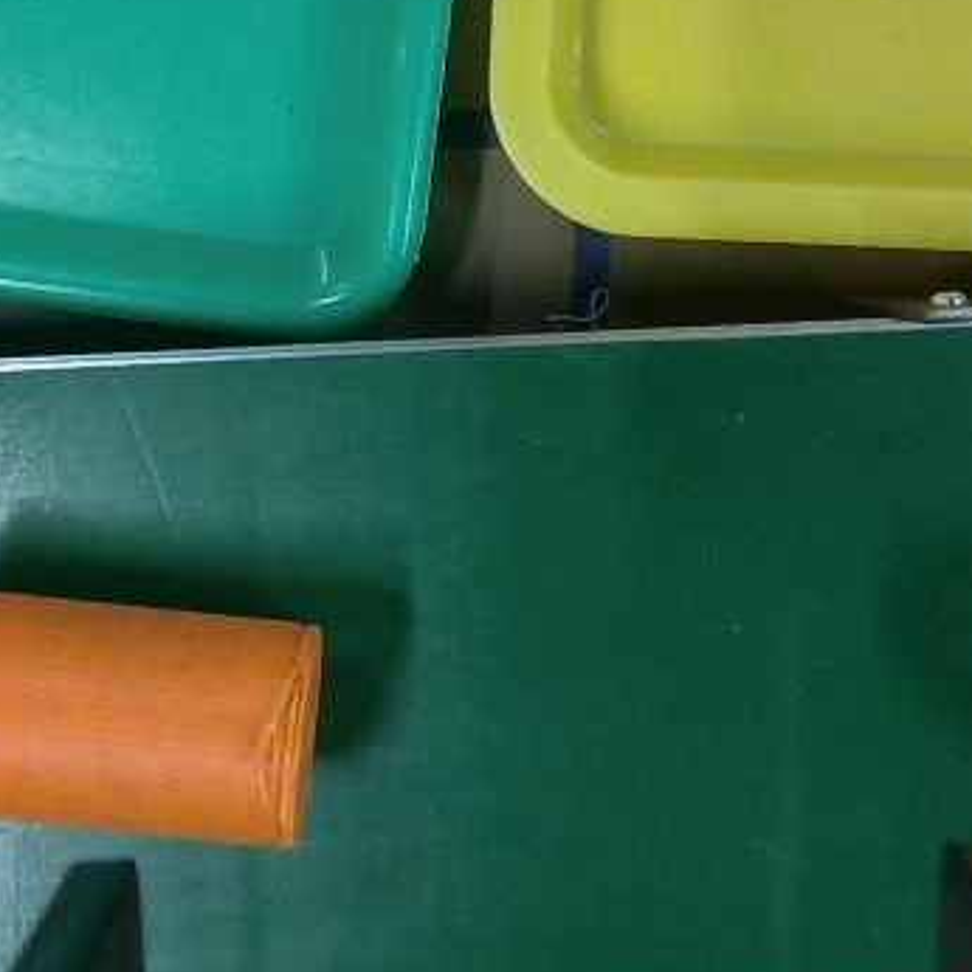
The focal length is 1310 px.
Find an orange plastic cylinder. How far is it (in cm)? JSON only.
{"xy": [38, 705], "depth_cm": 25.7}
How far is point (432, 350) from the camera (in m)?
0.278
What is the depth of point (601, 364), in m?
0.278
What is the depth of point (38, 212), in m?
0.337
